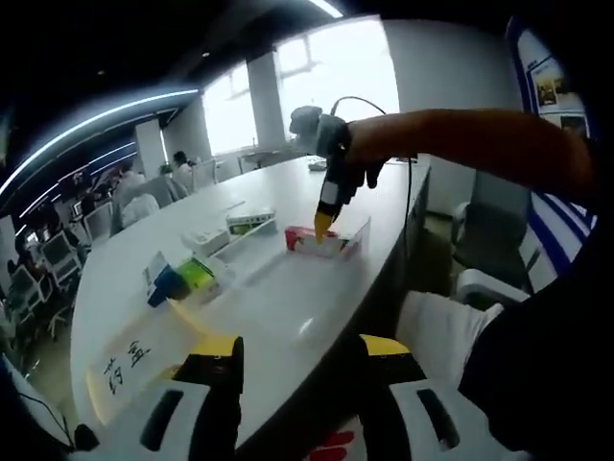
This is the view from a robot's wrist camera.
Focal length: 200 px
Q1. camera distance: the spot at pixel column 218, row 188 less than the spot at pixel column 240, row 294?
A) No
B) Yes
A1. A

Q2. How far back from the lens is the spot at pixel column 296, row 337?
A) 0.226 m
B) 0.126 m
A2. A

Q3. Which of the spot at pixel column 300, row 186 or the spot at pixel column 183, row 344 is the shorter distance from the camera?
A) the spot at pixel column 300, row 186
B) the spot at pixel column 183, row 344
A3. B

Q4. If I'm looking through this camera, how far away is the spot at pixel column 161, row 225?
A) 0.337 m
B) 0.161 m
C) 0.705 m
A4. C

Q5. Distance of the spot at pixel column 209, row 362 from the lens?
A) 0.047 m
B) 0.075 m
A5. B

